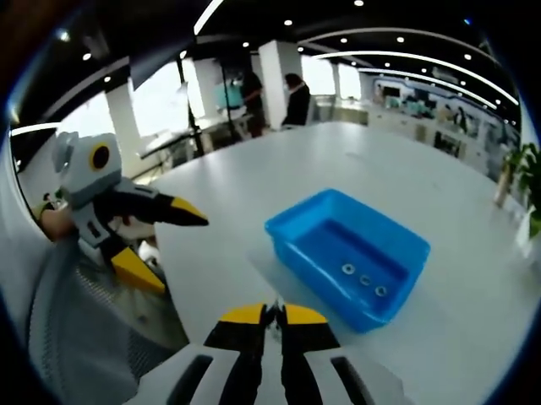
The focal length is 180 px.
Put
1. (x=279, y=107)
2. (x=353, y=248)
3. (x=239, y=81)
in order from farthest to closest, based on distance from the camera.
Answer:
(x=279, y=107) → (x=239, y=81) → (x=353, y=248)

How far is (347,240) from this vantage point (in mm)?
235

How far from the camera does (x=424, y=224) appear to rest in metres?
0.236

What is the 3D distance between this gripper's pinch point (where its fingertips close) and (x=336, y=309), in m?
0.076

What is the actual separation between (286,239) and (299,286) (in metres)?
0.061

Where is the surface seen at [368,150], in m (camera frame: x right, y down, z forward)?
(0.337, -0.232, 0.538)

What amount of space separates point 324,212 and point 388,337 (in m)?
0.194

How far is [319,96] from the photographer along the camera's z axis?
1378 mm

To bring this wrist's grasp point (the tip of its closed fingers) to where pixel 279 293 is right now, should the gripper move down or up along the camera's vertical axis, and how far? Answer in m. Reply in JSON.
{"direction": "down", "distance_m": 0.026}

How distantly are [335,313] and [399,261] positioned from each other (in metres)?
0.106

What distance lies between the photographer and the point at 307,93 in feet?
4.725

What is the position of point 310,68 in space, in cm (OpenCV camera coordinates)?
(103.7, -401.7, 356.7)

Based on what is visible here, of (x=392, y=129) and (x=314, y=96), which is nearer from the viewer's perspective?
(x=314, y=96)

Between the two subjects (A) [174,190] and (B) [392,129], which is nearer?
(A) [174,190]

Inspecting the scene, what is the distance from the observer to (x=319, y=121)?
1.556 meters

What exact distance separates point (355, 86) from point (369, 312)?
21.761 feet

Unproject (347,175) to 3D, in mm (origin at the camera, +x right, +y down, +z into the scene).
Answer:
(181, -100, 398)

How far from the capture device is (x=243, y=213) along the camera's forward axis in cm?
32.4

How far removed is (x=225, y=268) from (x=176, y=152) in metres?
2.241

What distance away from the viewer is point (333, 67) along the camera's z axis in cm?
380.3

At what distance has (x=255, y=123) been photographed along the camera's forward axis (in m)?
2.303

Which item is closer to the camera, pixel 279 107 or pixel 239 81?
pixel 239 81

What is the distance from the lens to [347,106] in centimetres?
275.2

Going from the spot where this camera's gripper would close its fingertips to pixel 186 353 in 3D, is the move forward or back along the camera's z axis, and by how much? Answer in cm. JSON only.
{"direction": "back", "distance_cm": 8.0}

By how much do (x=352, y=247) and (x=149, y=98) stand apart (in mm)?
4357

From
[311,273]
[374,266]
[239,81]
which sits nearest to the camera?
[311,273]

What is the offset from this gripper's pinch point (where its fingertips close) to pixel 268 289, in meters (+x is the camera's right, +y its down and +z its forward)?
(-0.009, 0.024, 0.071)
